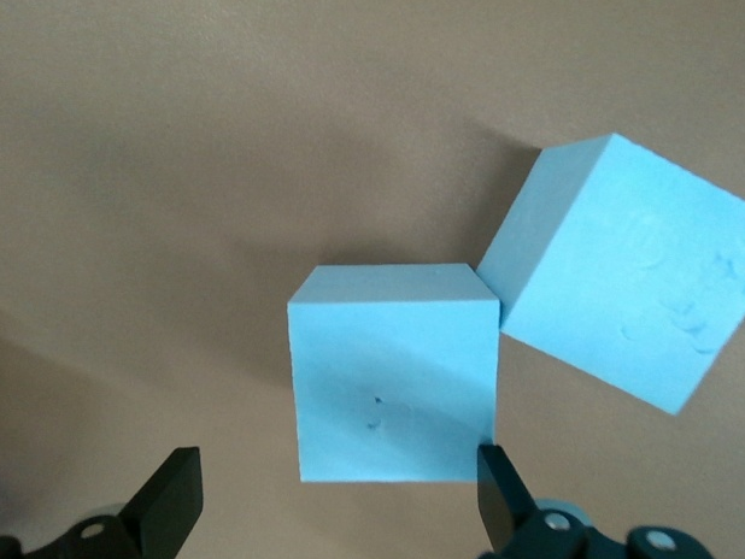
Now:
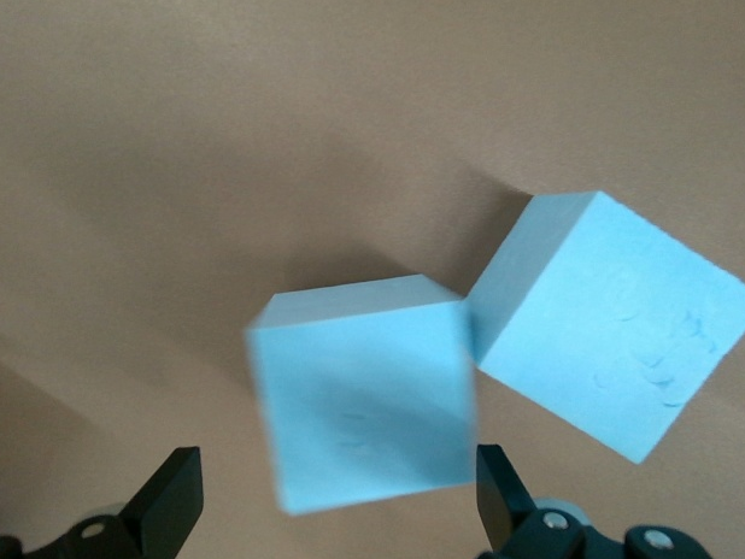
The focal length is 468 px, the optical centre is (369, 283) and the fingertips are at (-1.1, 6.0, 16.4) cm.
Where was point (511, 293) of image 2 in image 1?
[529, 251]
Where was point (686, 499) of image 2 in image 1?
[730, 445]
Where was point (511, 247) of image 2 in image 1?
[524, 204]
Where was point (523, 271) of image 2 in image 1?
[542, 225]
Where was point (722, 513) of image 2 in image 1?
out of view
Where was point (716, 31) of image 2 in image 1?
out of view
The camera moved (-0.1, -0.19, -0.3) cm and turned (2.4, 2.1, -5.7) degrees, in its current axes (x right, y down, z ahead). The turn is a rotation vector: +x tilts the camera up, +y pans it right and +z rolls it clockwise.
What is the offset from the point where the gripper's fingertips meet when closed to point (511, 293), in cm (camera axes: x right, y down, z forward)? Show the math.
Same point in image 1: (529, 251)
Lens distortion: small
Corrected for the turn = (529, 251) rotated by (-2.4, -2.1, 5.7) degrees = (511, 286)
Disparity in y = 286 − 293 = -7 px, too small to triangulate
Estimated depth ≈ 14.6 cm
Right of the camera = (x − centre x) × depth / focal length = (511 − 369) × 14.6 / 468 = 4.4 cm
Down from the camera = (y − centre y) × depth / focal length = (293 − 283) × 14.6 / 468 = 0.3 cm
Offset = (right, down, depth) − fingertips = (4.4, 0.3, 14.6) − (-1.1, 6.0, 16.4) = (5.5, -5.7, -1.8) cm
Between the fingers? no
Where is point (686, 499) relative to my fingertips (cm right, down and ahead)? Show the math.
Same point in image 1: (730, 445)
Lens distortion: small
Corrected for the turn = (730, 445) rotated by (-2.4, -2.1, 5.7) degrees = (691, 497)
Disparity in x = 691 − 686 = 5 px, too small to triangulate
Estimated depth ≈ 20.4 cm
Right of the camera ≈ 14.0 cm
Down from the camera ≈ 9.5 cm
Offset = (right, down, depth) − fingertips = (14.0, 9.5, 20.4) − (-1.1, 6.0, 16.4) = (15.1, 3.5, 4.0) cm
Between the fingers? no
